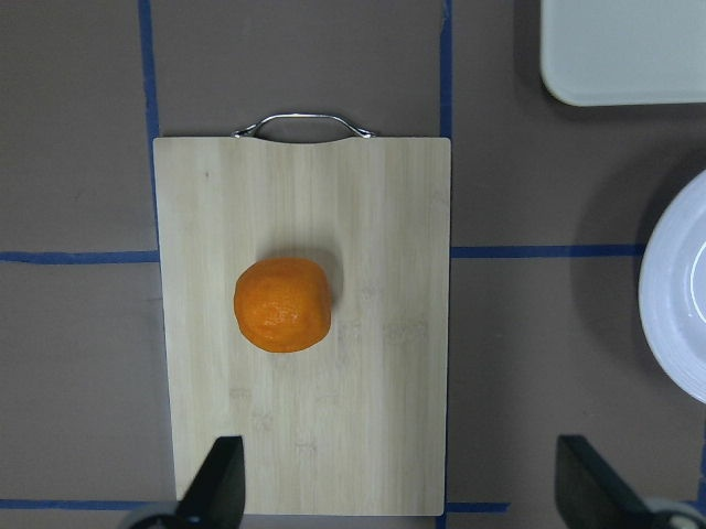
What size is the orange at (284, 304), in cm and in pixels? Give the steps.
Real size ≈ 6.6 cm
Edges: (234, 304), (330, 304)
Size in the image = 330 - 234 = 96 px
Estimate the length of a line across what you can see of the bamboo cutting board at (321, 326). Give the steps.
Real size ≈ 22.4 cm
Edges: (166, 326), (446, 326)
Size in the image = 446 - 166 = 280 px
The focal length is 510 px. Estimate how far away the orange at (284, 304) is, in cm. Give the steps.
Distance from the camera = focal length × real size / size in the image = 510 × 6.6 / 96 = 35.1 cm
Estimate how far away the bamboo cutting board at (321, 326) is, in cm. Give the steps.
Distance from the camera = focal length × real size / size in the image = 510 × 22.4 / 280 = 40.8 cm
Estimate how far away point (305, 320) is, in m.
0.342
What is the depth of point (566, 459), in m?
0.139
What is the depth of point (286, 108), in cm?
39.3
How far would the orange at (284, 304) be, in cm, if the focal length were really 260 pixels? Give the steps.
Distance from the camera = focal length × real size / size in the image = 260 × 6.6 / 96 = 17.9 cm
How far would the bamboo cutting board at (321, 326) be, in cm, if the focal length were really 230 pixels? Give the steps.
Distance from the camera = focal length × real size / size in the image = 230 × 22.4 / 280 = 18.4 cm
